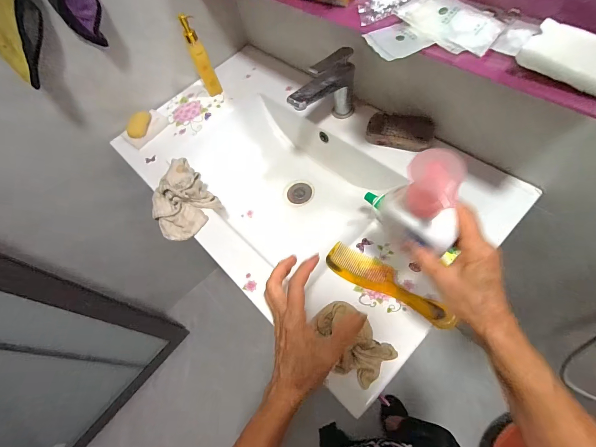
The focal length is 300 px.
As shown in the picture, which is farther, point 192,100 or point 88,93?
point 192,100

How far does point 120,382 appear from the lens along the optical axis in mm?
1207

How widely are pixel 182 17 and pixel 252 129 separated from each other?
0.883ft

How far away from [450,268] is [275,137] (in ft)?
1.953

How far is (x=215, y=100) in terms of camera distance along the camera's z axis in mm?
775

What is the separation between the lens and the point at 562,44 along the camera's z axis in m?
0.310

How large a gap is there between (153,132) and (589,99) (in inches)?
30.61

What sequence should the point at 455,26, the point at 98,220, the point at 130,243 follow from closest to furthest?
1. the point at 455,26
2. the point at 98,220
3. the point at 130,243

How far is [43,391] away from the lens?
102.6cm

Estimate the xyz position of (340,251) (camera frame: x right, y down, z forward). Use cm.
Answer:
(7.2, 4.6, 51.0)

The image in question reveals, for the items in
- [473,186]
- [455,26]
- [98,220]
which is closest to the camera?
[455,26]

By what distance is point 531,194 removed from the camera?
1.624 feet

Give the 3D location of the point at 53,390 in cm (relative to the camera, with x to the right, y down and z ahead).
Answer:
(-85.2, 58.2, 105.5)

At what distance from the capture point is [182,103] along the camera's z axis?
31.19 inches

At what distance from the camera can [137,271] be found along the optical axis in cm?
116.1

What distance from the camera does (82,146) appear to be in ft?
2.669

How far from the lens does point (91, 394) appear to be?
45.34 inches

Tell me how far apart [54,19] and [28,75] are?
12.0 centimetres

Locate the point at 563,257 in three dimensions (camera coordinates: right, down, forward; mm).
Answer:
(527, 68, 601)

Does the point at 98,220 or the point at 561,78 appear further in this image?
the point at 98,220

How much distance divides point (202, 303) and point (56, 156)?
808 mm

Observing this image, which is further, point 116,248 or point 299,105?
point 116,248

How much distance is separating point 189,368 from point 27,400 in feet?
1.719
